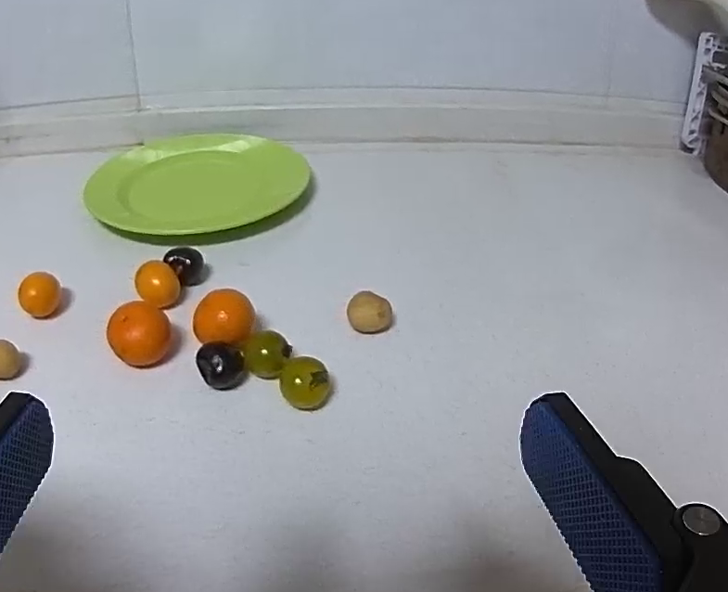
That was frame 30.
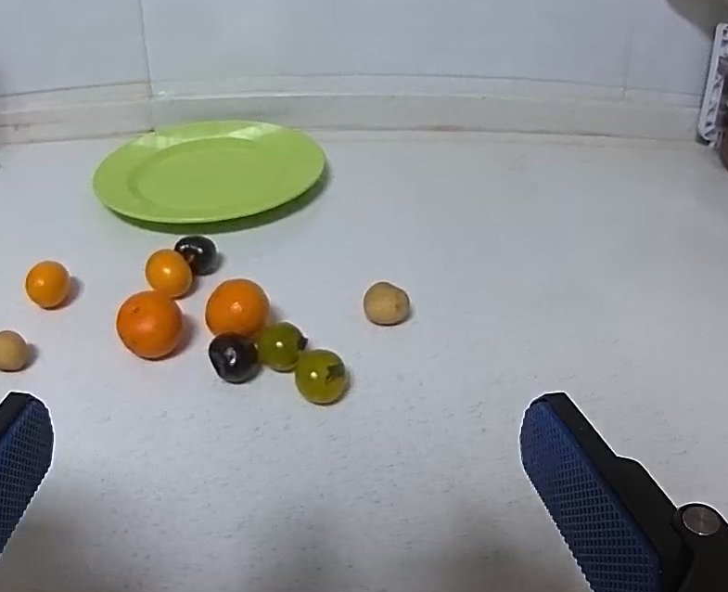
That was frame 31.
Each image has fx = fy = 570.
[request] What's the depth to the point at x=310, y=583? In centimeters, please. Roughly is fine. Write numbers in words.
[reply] twenty-three centimetres
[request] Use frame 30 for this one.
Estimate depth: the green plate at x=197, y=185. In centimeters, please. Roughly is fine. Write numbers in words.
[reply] fifty-four centimetres
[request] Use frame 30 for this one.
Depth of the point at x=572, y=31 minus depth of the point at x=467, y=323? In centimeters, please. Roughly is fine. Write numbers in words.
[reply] twenty-one centimetres
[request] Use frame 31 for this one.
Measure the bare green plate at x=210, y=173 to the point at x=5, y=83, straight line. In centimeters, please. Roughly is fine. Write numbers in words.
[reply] thirty-three centimetres
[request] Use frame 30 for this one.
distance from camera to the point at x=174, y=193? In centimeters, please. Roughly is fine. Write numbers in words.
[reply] fifty-two centimetres
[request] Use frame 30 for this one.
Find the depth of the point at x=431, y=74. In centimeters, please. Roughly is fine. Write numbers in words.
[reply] sixty-three centimetres
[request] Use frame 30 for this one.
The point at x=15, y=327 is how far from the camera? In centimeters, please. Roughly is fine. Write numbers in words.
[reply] thirty-six centimetres
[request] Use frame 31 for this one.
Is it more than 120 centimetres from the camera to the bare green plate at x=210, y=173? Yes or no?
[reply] no
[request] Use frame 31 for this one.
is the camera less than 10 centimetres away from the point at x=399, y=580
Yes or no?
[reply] no
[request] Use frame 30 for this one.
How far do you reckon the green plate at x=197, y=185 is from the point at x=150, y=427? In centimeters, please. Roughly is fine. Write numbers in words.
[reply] thirty centimetres
